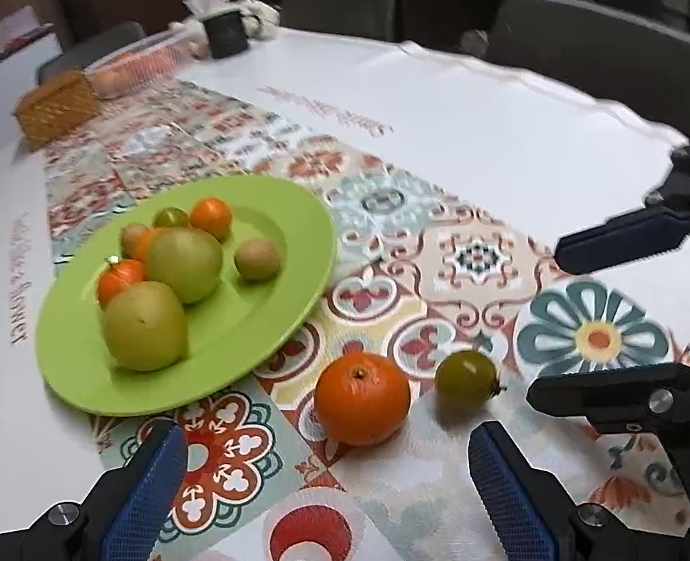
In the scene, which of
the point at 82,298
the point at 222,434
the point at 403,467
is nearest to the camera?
the point at 403,467

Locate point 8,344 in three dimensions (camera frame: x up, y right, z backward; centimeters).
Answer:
(-4.8, -27.7, -28.0)

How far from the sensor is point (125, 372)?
22.6 centimetres

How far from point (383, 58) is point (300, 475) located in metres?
0.608

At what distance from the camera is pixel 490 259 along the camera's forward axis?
26.7 centimetres

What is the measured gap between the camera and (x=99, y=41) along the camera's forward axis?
1.045 m

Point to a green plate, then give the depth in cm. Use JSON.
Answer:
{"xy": [291, 283], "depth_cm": 25.3}

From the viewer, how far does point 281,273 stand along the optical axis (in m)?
0.271

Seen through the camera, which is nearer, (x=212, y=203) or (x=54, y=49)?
(x=212, y=203)

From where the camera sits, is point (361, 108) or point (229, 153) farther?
point (361, 108)

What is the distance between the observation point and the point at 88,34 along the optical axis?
1.705 m

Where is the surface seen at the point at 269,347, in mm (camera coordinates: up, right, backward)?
(-33, -38, -214)

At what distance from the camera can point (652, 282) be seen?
232 mm

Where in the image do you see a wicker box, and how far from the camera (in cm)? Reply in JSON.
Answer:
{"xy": [57, 106], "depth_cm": 65.3}

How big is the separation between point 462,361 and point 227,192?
0.237 m

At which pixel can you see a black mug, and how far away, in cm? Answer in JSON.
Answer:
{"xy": [227, 33], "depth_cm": 76.7}

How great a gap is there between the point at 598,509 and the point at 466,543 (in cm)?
9.9

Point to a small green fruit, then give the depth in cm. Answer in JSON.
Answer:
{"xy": [467, 376], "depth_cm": 18.3}

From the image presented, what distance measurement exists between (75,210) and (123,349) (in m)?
0.310

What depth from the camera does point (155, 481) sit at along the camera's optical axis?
0.293 feet

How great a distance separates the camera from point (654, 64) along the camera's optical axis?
0.392 meters
